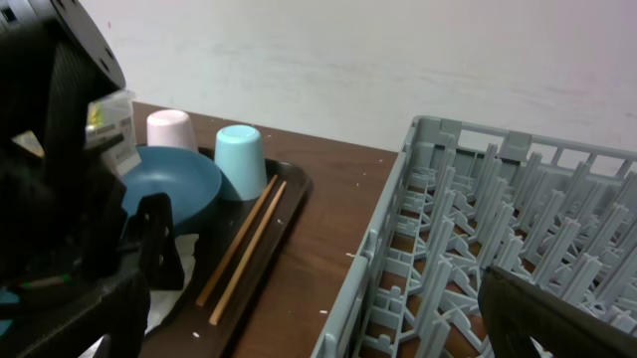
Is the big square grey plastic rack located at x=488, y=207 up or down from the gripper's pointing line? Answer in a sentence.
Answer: To aim directly at the big square grey plastic rack located at x=488, y=207, the end effector must shift, in its own frame, down.
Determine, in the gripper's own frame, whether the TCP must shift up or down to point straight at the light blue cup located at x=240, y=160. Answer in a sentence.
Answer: In gripper coordinates, the vertical direction toward the light blue cup located at x=240, y=160 is down.
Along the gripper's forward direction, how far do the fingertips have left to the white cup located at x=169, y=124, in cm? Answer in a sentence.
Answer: The along-axis distance from the fingertips to the white cup located at x=169, y=124 works out to 35.6 cm.
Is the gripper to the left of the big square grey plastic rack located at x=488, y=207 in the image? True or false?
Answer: True
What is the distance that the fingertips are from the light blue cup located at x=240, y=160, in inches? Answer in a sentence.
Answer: The gap from the gripper tips to the light blue cup located at x=240, y=160 is around 13.0 in.
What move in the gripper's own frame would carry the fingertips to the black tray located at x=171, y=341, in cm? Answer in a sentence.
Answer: In the gripper's own frame, the offset from the fingertips to the black tray located at x=171, y=341 is 11.4 cm left, 15.2 cm down and 10.4 cm forward.
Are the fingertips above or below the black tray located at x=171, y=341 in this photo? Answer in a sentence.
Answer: The fingertips appear above the black tray located at x=171, y=341 in the photo.
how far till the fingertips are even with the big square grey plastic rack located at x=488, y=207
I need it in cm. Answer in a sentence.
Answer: The gripper's remaining advance to be level with the big square grey plastic rack located at x=488, y=207 is 25.0 cm.
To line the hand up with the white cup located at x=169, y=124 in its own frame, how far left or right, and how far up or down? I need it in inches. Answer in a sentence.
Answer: To center the white cup located at x=169, y=124 on the tool axis, the gripper moves 7.9 in left and 1.8 in down.
